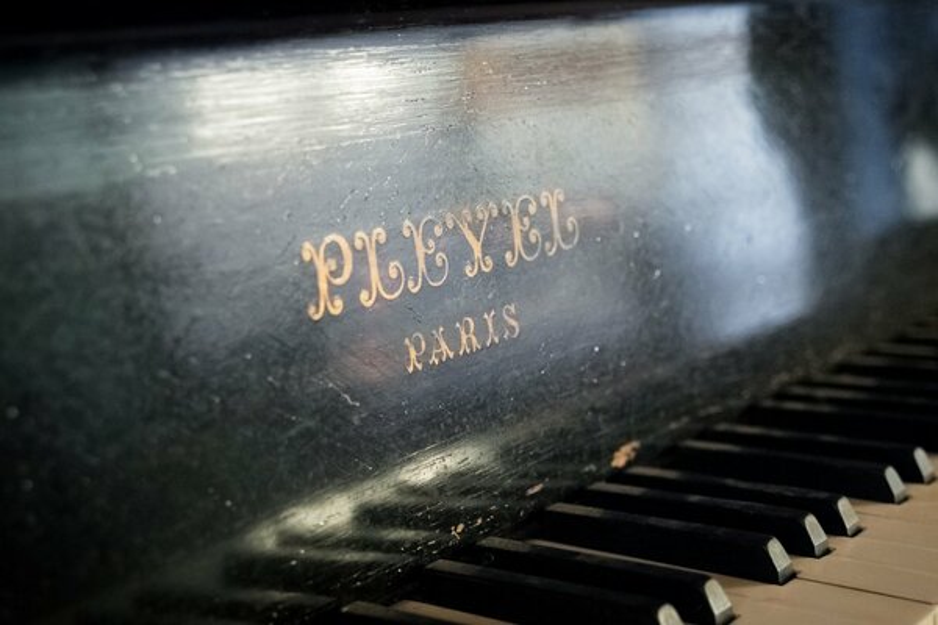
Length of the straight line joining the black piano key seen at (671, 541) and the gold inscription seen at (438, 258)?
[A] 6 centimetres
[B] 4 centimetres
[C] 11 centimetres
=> [C] 11 centimetres
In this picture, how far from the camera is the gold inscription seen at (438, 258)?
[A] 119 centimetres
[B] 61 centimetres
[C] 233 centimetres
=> [B] 61 centimetres
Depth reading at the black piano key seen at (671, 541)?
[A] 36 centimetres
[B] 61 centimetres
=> [B] 61 centimetres
